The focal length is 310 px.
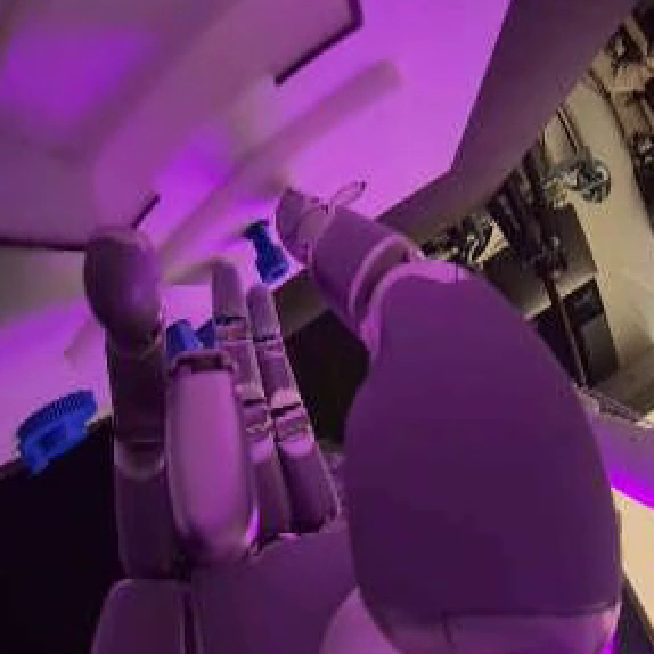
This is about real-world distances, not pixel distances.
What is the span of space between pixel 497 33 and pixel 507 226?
552 millimetres

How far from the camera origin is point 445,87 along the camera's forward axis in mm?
117

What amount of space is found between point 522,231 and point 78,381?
0.669 metres

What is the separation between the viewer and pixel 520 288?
50.40 inches

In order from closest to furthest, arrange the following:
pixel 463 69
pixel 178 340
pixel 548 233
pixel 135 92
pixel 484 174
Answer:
pixel 135 92 → pixel 463 69 → pixel 178 340 → pixel 484 174 → pixel 548 233

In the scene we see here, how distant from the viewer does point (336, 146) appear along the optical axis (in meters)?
0.115

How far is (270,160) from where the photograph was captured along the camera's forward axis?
0.099m

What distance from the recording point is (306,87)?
0.258 ft

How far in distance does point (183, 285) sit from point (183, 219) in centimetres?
5.3

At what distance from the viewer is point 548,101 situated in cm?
18.7

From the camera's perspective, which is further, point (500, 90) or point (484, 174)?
point (484, 174)

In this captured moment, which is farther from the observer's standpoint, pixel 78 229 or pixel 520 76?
pixel 520 76

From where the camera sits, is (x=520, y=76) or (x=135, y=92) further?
(x=520, y=76)

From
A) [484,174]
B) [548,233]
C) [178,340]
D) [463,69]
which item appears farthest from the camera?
[548,233]

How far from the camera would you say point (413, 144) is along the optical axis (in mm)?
157

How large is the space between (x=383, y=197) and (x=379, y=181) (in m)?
0.033

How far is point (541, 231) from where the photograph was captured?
510mm

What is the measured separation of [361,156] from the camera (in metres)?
0.135

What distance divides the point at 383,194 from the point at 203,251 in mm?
130

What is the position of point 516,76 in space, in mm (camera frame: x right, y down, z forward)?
(104, -116, 133)

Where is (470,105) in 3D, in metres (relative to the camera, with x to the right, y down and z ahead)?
(0.078, -0.100, 0.145)

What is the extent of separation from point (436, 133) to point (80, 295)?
0.609 ft

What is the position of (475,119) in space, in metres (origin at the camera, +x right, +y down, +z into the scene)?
(0.092, -0.107, 0.166)
